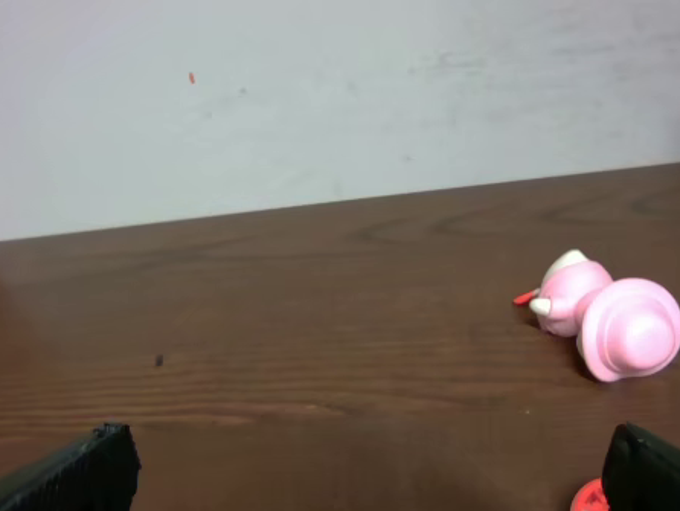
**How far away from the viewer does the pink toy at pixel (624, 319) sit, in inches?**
The camera sees the pink toy at pixel (624, 319) at a depth of 12 in.

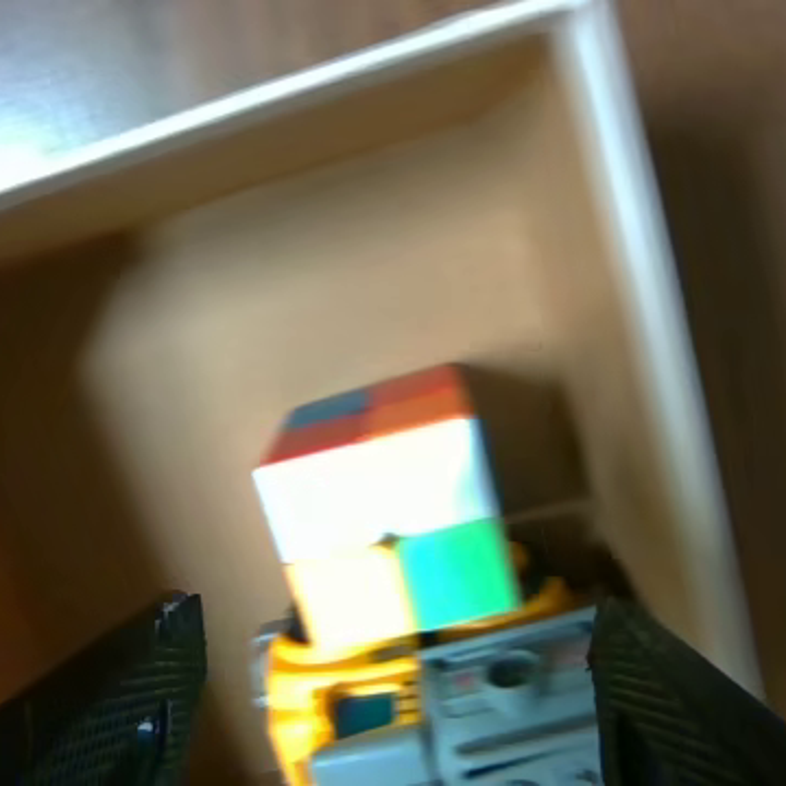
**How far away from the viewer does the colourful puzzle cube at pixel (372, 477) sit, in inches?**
The camera sees the colourful puzzle cube at pixel (372, 477) at a depth of 7 in.

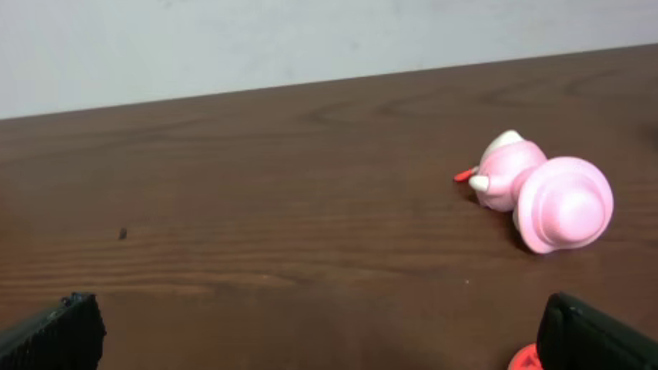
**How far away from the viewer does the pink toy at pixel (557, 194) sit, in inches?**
The camera sees the pink toy at pixel (557, 194) at a depth of 12 in.

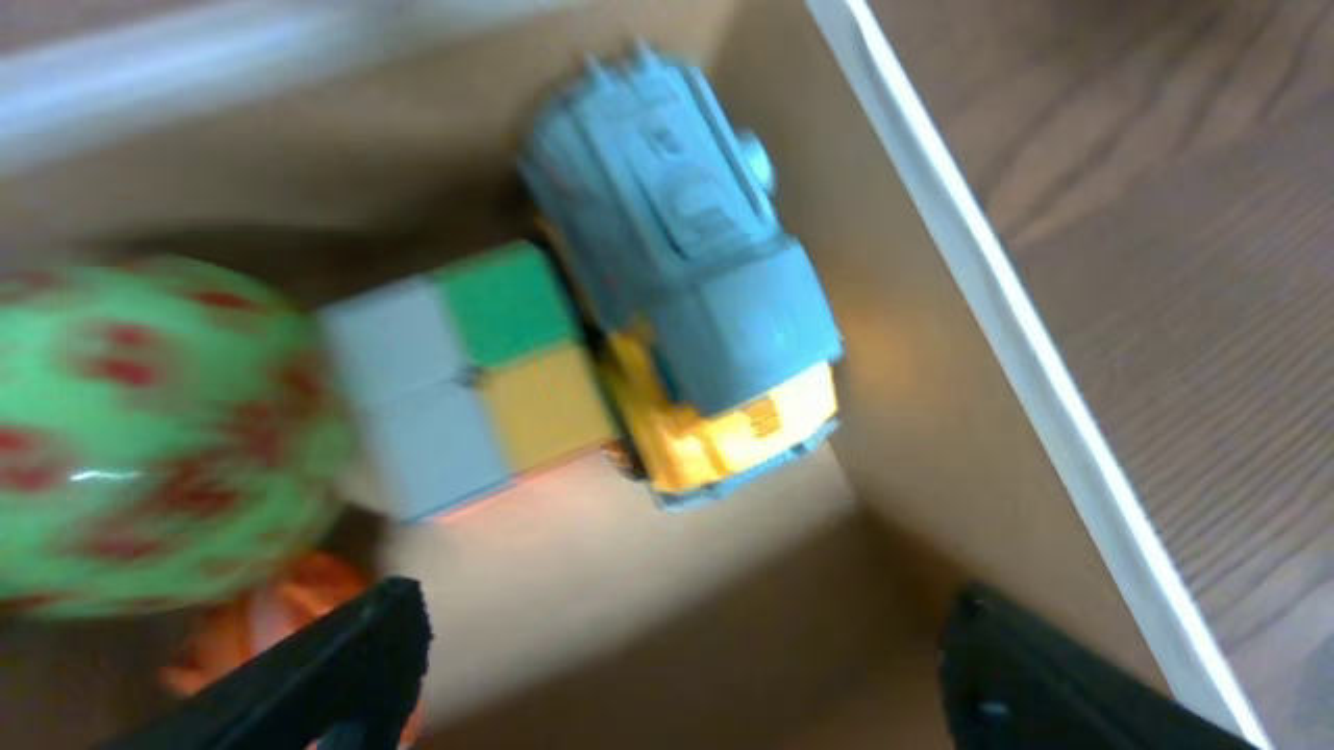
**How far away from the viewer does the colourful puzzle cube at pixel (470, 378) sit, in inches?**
The camera sees the colourful puzzle cube at pixel (470, 378) at a depth of 6 in.

